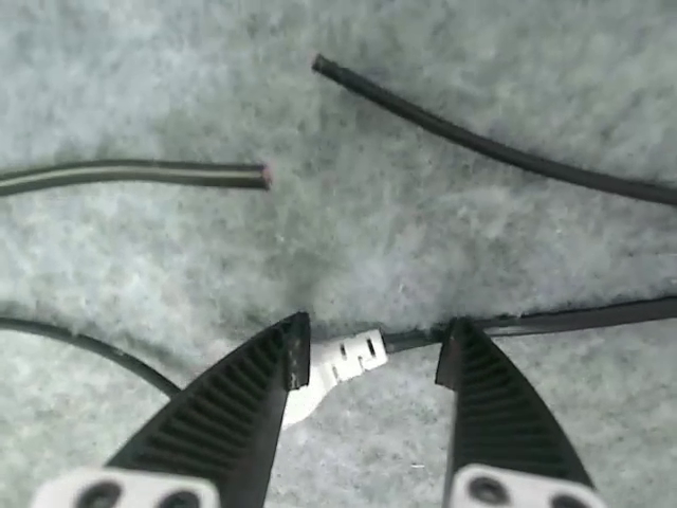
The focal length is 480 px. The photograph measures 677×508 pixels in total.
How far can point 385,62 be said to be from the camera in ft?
0.333

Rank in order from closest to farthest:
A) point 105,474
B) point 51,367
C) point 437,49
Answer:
point 105,474, point 437,49, point 51,367

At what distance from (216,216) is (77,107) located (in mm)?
42

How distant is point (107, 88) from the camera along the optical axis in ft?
0.376

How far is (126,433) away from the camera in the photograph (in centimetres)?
15.6

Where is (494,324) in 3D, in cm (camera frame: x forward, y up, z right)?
(12.1, -1.9, 4.0)

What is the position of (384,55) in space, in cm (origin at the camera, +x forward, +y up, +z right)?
(10.1, 4.1, 1.1)

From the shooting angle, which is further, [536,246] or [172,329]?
[172,329]

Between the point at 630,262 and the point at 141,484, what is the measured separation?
0.359 ft

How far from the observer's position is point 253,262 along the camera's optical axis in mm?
125

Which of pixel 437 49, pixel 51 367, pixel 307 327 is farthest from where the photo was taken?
pixel 51 367

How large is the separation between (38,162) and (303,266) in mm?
74

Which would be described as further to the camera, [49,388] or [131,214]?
[49,388]

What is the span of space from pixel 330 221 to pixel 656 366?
0.089m

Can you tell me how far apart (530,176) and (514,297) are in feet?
0.099

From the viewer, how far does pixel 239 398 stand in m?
0.096

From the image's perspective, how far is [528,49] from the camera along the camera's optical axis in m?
0.097

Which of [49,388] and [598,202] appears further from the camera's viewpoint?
[49,388]

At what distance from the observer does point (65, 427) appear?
15.8 cm

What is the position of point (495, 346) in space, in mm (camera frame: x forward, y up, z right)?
(107, -22, 36)

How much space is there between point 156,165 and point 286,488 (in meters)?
0.107

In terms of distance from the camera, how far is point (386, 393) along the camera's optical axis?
0.440 ft

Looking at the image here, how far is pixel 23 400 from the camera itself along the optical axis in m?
0.158
